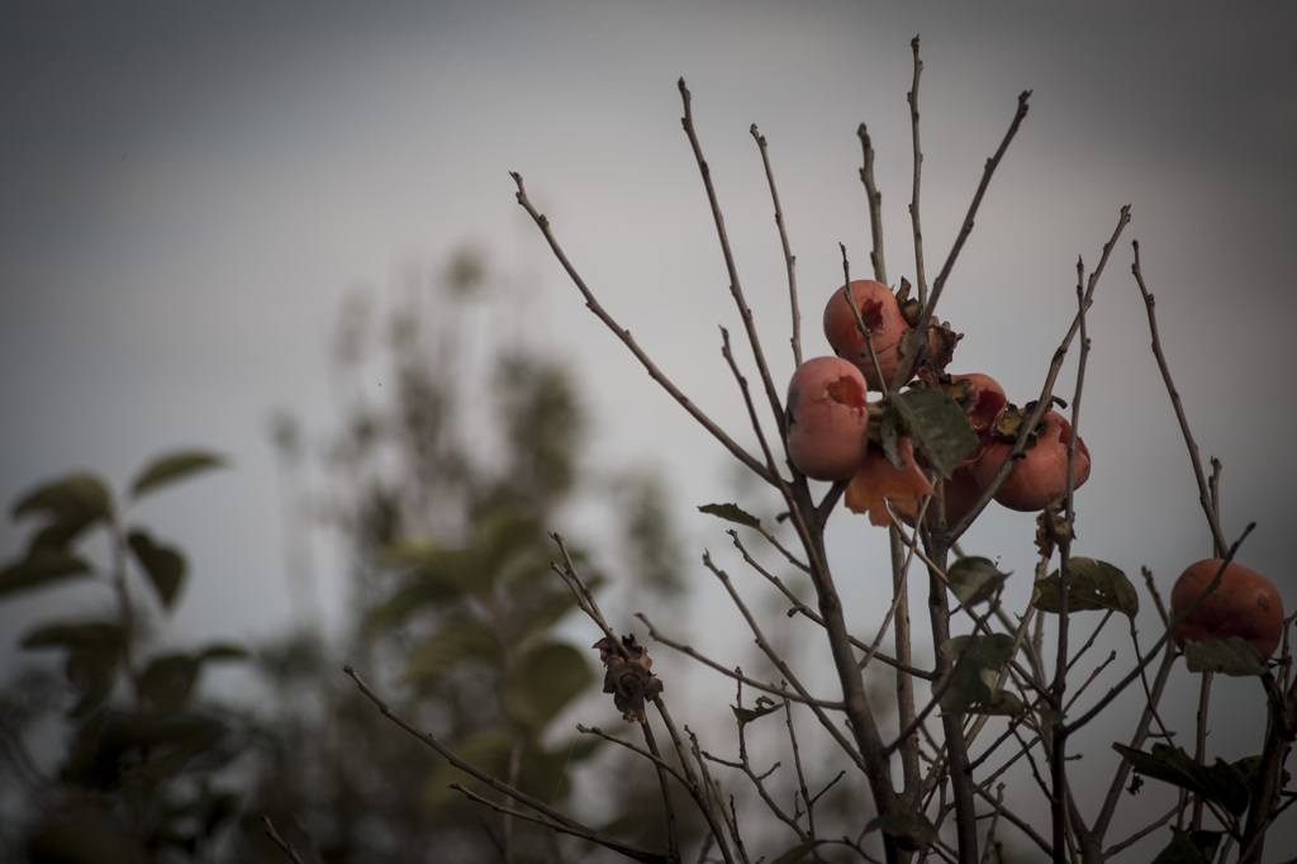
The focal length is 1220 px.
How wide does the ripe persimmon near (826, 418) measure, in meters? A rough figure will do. 0.05
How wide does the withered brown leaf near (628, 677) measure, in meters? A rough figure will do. 0.03
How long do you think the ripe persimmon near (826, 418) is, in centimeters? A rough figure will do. 7
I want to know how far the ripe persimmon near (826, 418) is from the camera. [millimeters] 691
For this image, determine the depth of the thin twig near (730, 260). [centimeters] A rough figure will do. 71
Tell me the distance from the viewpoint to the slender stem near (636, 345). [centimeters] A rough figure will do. 71
